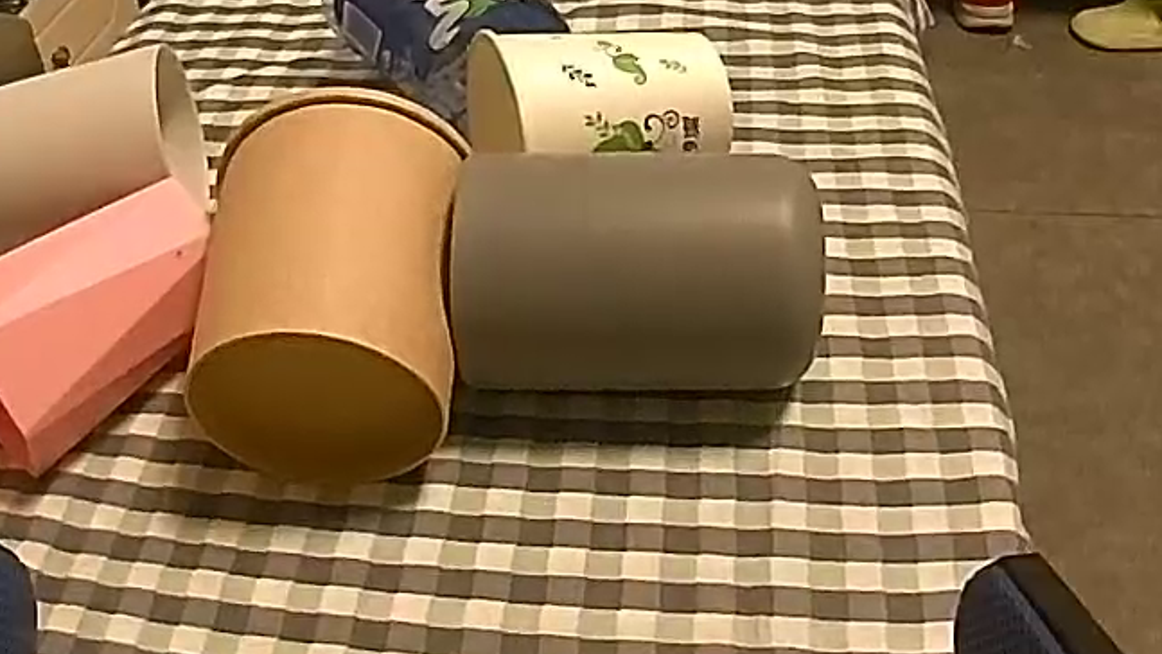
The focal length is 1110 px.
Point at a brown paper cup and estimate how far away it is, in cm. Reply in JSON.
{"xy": [325, 333], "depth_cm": 27.5}
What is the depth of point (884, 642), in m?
0.259
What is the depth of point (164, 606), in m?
0.293
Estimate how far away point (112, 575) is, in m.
0.303
